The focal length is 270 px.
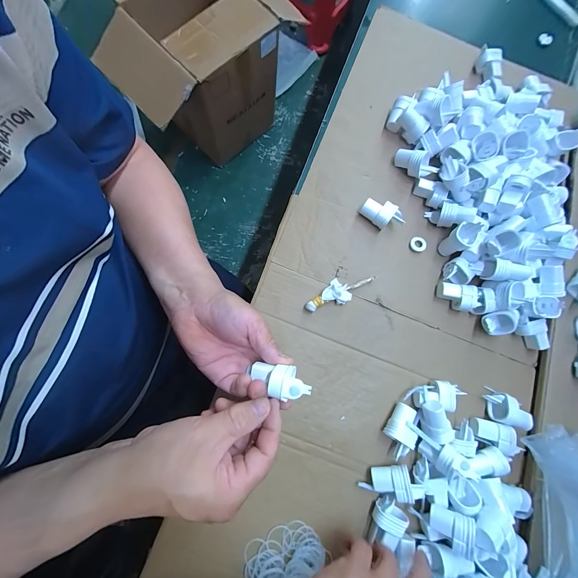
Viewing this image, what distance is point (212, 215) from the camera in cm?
110.9

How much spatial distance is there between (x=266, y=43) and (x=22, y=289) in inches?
40.21

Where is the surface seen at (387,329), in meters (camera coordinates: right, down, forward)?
(0.138, 0.057, 0.372)

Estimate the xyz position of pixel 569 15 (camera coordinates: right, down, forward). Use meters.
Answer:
(0.526, -0.512, 0.496)

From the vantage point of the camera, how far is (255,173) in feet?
3.84

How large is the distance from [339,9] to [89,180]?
1.54 meters

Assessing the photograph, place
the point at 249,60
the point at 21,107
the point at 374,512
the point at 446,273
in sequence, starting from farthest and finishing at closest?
the point at 249,60
the point at 446,273
the point at 374,512
the point at 21,107

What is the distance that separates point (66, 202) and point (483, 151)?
0.49 meters

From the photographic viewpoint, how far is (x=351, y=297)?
36.6 cm

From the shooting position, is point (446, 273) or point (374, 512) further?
point (446, 273)

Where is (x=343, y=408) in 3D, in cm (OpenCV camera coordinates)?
(7.2, 15.7, 34.8)

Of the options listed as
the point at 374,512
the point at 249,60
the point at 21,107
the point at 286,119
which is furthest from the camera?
the point at 286,119

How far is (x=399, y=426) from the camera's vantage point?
1.064 ft

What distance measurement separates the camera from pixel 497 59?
438 millimetres

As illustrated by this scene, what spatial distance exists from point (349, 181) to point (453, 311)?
0.25 m

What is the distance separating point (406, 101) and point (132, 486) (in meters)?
0.56

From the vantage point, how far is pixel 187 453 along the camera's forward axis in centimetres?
19.7

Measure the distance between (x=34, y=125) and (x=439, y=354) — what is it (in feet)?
1.59

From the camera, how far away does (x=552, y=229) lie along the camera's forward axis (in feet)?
1.25

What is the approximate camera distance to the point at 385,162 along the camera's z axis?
0.42 m

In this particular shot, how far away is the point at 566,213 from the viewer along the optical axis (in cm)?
39.5

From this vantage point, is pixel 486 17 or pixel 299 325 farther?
pixel 486 17

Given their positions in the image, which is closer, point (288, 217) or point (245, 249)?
point (288, 217)
